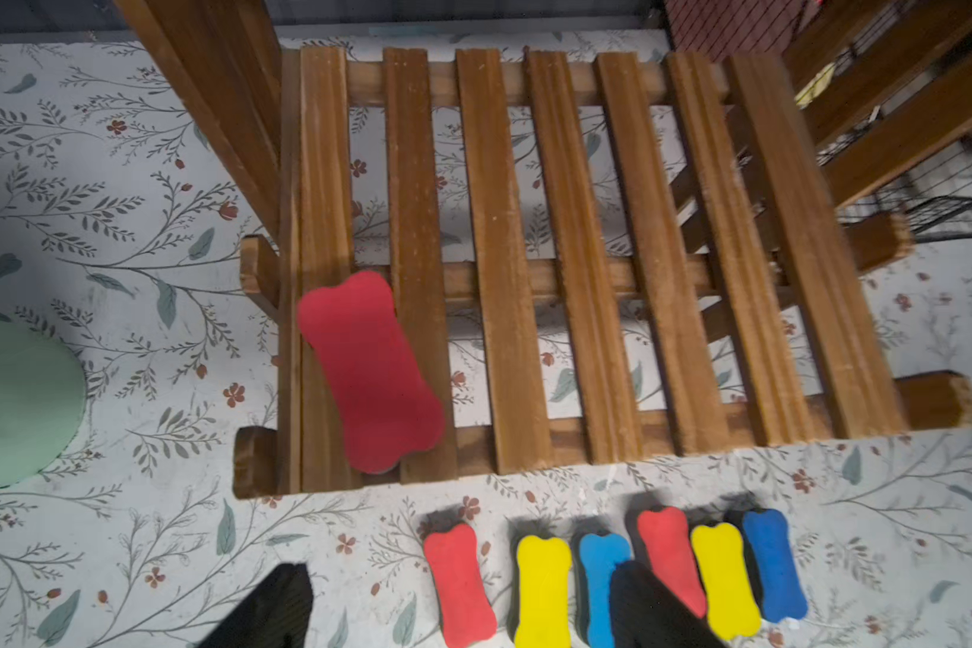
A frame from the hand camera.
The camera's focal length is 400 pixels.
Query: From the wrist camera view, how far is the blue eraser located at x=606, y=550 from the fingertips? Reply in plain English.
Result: Distance from the fingertips to the blue eraser located at x=606, y=550: 23.3 centimetres.
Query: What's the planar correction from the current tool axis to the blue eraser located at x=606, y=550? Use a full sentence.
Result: The alignment correction needed for the blue eraser located at x=606, y=550 in the end effector's frame is 10.9 centimetres right and 15.7 centimetres down.
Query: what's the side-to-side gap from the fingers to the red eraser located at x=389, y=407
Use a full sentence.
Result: Lining my fingers up with the red eraser located at x=389, y=407 takes a sideways move of 2.4 centimetres left.
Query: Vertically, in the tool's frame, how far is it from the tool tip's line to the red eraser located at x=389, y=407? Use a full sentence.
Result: On the wrist cam picture, the red eraser located at x=389, y=407 is away from where the fingers aim, vertically, by 0.6 centimetres up.
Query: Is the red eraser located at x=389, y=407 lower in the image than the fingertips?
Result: No.
